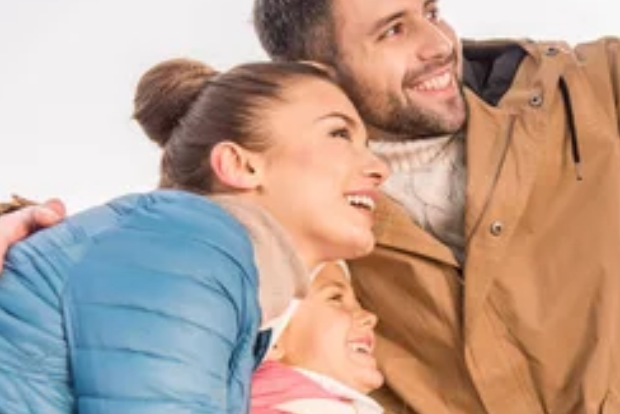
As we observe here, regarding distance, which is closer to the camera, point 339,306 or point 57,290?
point 57,290

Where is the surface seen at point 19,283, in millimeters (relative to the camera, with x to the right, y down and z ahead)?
(-221, 59, 982)

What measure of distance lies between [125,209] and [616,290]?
581 millimetres

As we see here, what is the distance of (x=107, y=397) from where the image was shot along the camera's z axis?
0.91m

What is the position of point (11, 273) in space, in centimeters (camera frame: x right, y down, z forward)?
(-23, 5, 100)

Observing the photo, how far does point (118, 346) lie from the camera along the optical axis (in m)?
0.92

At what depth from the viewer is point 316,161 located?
1.27 meters

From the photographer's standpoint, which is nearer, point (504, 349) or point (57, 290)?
point (57, 290)

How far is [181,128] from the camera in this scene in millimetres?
1349

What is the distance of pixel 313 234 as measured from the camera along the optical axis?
1240 mm

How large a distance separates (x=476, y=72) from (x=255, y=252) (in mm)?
642

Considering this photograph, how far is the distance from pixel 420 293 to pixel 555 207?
0.62ft

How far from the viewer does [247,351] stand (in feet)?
3.42

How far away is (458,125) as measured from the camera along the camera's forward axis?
1512 mm

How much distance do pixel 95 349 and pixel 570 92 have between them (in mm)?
756

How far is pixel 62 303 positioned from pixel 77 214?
0.13m

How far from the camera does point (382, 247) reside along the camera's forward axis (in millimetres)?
1425

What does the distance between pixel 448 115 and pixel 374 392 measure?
35 centimetres

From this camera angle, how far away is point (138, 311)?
0.93m

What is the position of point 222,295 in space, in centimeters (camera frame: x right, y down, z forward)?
(-7, 7, 98)
